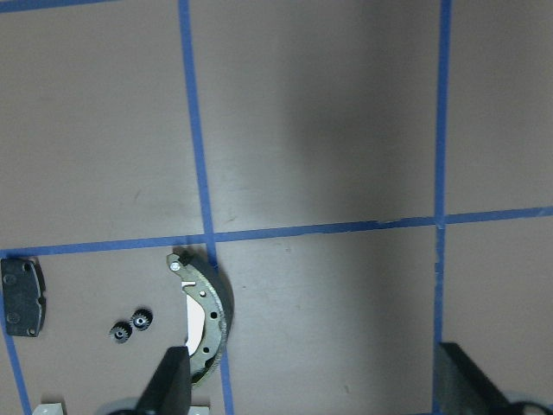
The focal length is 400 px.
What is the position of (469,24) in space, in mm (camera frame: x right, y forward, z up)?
(177, 372, 172)

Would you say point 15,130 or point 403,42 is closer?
point 403,42

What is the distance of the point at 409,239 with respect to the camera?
421 mm

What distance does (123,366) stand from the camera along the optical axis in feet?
1.512

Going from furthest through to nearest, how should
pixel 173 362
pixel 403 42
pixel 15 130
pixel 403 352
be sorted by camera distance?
pixel 403 352 > pixel 15 130 > pixel 403 42 > pixel 173 362

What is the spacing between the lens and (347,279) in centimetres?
43.2

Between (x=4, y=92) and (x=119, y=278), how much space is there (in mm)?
218

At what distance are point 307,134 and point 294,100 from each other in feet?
0.114

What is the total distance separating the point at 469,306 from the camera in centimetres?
43.7

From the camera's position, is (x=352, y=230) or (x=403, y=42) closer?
(x=403, y=42)

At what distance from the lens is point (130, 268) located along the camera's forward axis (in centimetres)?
43.3

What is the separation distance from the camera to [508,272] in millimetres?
428

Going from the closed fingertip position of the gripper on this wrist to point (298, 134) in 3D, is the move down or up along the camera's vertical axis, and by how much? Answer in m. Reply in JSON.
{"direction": "up", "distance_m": 0.132}

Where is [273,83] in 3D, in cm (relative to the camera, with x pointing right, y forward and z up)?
(-0.5, 38.7, 12.1)

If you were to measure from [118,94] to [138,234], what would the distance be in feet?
0.469

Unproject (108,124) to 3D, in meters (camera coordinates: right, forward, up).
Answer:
(-0.169, 0.398, 0.084)

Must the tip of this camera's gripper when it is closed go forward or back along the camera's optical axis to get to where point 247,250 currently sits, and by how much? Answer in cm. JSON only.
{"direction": "forward", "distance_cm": 26.6}

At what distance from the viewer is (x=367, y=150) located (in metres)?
0.400

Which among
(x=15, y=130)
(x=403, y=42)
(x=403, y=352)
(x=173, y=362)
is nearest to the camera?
(x=173, y=362)

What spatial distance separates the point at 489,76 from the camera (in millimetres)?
382

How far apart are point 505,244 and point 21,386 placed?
570 mm

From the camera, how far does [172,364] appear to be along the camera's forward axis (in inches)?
5.11

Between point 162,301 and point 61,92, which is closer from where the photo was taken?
point 61,92

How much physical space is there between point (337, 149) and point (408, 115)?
2.97 inches

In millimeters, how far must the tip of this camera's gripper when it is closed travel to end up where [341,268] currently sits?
275

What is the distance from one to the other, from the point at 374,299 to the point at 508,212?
0.541ft

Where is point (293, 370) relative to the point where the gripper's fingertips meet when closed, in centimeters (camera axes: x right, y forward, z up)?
(0.4, 29.8, -12.7)
